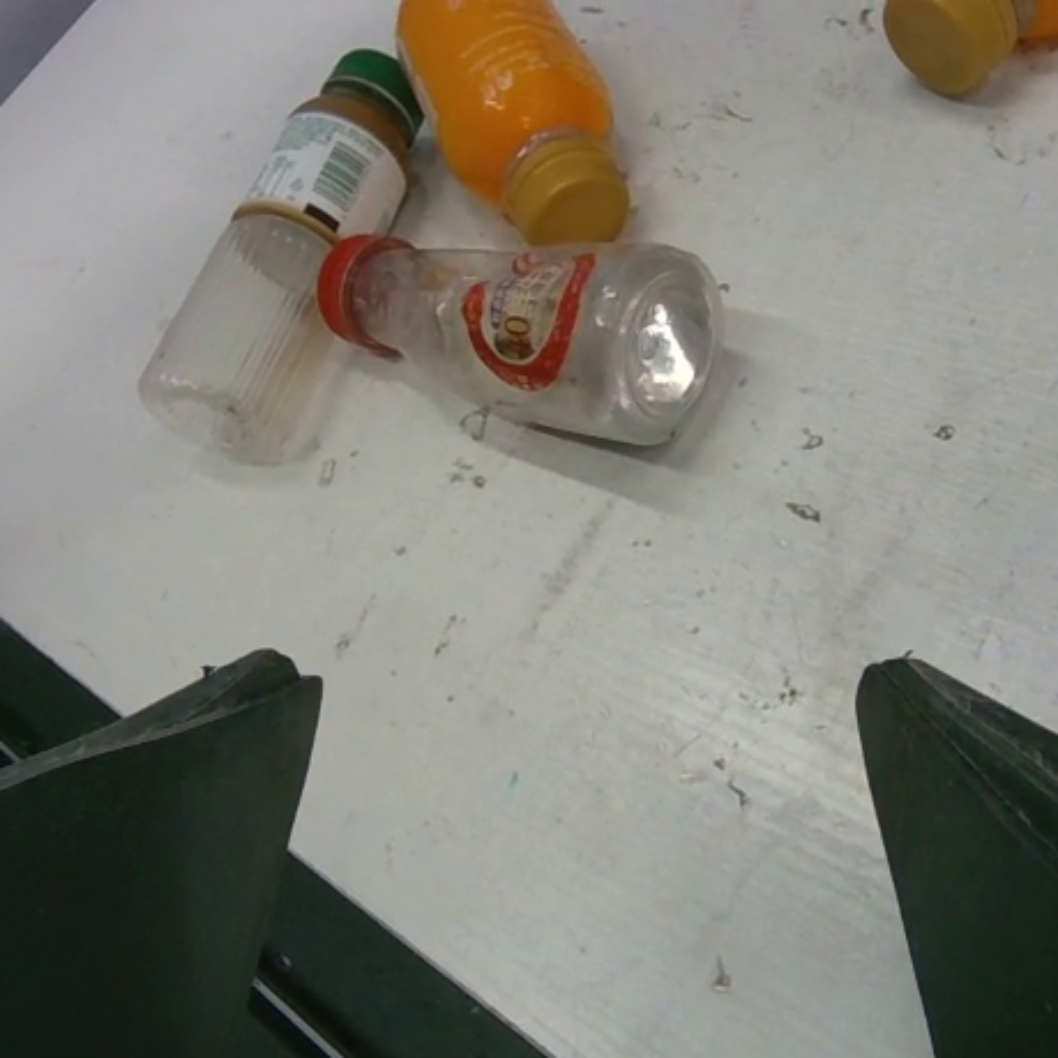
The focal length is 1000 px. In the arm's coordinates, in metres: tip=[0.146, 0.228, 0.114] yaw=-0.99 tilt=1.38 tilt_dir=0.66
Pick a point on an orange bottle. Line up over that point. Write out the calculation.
Orange bottle: pixel (499, 67)
Going straight down, the gripper lands at: (763, 839)
Offset right in the image ≈ -0.059 m
Offset up in the image ≈ 0.251 m
Image right, in the arm's axes = (cos(yaw), sin(yaw)) = (cos(-0.99), sin(-0.99)) = (0.549, -0.836)
Image up, in the arm's axes = (-sin(yaw), cos(yaw)) = (0.836, 0.549)
Move = offset right × image right + offset up × image up = -0.059 × (0.549, -0.836) + 0.251 × (0.836, 0.549) = (0.177, 0.187) m
Goal = tip + move = (0.146, 0.228) + (0.177, 0.187) = (0.323, 0.415) m
Length of the move = √(0.177² + 0.187²) = 0.257 m
Lined up to begin with (within 0.02 m)? 0.257 ≥ 0.02, so no
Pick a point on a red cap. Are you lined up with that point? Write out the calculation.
Red cap: pixel (356, 247)
Going straight down, the gripper lands at: (763, 839)
Offset right in the image ≈ -0.119 m
Offset up in the image ≈ 0.204 m
Image right, in the arm's axes = (cos(yaw), sin(yaw)) = (cos(-0.99), sin(-0.99)) = (0.549, -0.836)
Image up, in the arm's axes = (-sin(yaw), cos(yaw)) = (0.836, 0.549)
Move = offset right × image right + offset up × image up = -0.119 × (0.549, -0.836) + 0.204 × (0.836, 0.549) = (0.105, 0.211) m
Goal = tip + move = (0.146, 0.228) + (0.105, 0.211) = (0.251, 0.439) m
Length of the move = √(0.105² + 0.211²) = 0.236 m
Lined up (within 0.02 m)? 0.236 ≥ 0.02, so no
